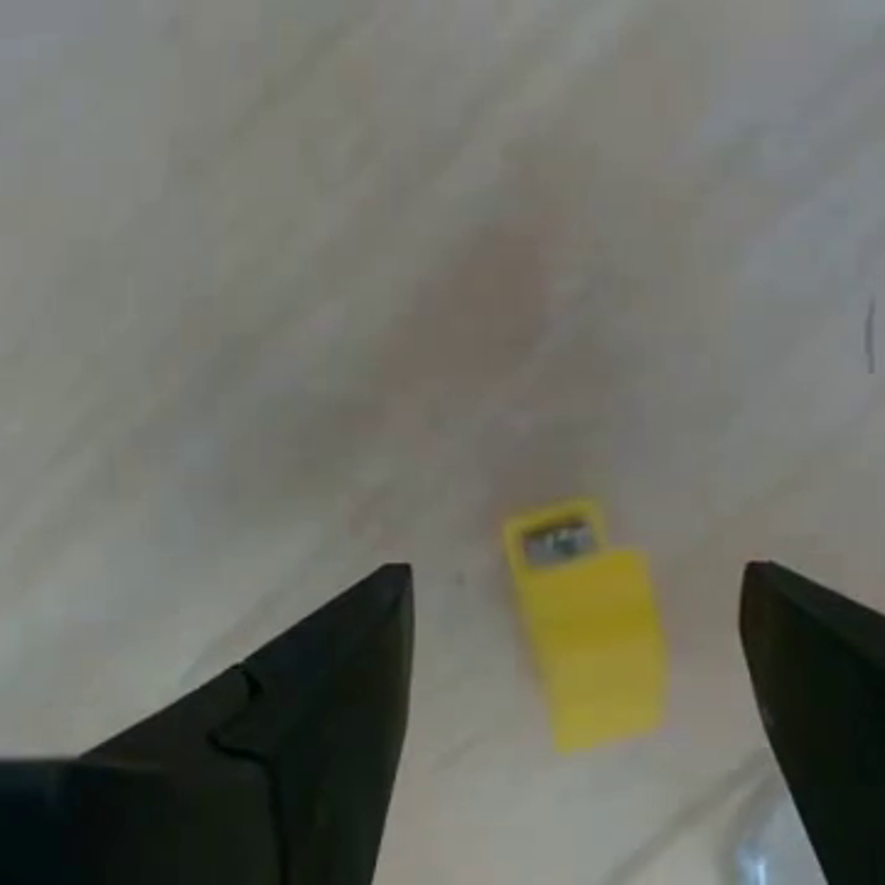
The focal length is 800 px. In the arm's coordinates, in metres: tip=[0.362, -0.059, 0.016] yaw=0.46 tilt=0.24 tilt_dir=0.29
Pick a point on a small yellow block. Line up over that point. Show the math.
Small yellow block: pixel (583, 581)
Where the gripper would land: (533, 521)
Gap right in the image ≈ 0.009 m
Gap up in the image ≈ -0.012 m
Image right, in the arm's axes = (cos(yaw), sin(yaw)) = (cos(0.46), sin(0.46)) = (0.896, 0.444)
Image up, in the arm's axes = (-sin(yaw), cos(yaw)) = (-0.444, 0.896)
Move = gap right × image right + gap up × image up = 0.009 × (0.896, 0.444) + (-0.012) × (-0.444, 0.896) = (0.013, -0.007) m
New position = tip + move = (0.362, -0.059) + (0.013, -0.007) = (0.375, -0.066) m
Distance to move = √(0.013² + (-0.007)²) = 0.015 m
Lined up already (within 0.02 m)? 0.015 < 0.02, so yes
